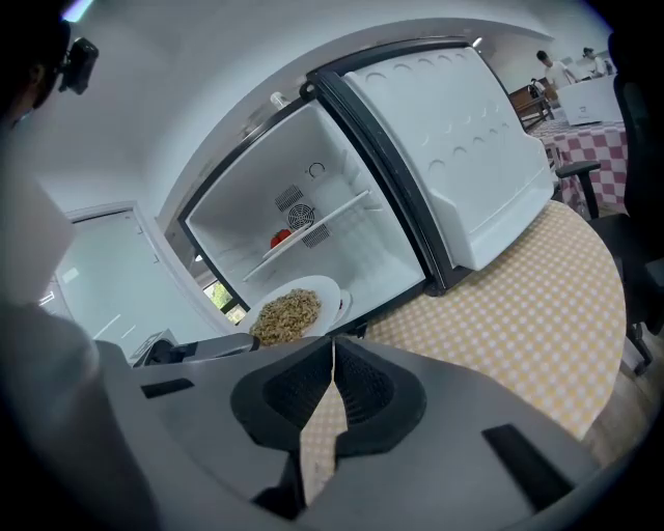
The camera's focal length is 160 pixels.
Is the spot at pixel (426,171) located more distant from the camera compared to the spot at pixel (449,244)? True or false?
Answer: false
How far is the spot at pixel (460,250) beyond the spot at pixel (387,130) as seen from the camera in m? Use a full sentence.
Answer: The distance from the camera to the spot at pixel (460,250) exceeds that to the spot at pixel (387,130) by 0.029 m.
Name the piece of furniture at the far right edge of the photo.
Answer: It is a black office-style chair with armrests.
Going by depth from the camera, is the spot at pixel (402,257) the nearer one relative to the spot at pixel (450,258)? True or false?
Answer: false
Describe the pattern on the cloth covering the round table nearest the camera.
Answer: It has a yellow and white checked pattern.
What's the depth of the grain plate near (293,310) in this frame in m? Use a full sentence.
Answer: The picture puts the grain plate near (293,310) at a depth of 0.174 m.
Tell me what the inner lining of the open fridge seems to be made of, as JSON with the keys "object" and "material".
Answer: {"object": "fridge inner lining", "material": "plastic"}
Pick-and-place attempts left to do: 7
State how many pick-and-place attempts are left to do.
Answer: There are 7 pick-and-place attempts left to do.
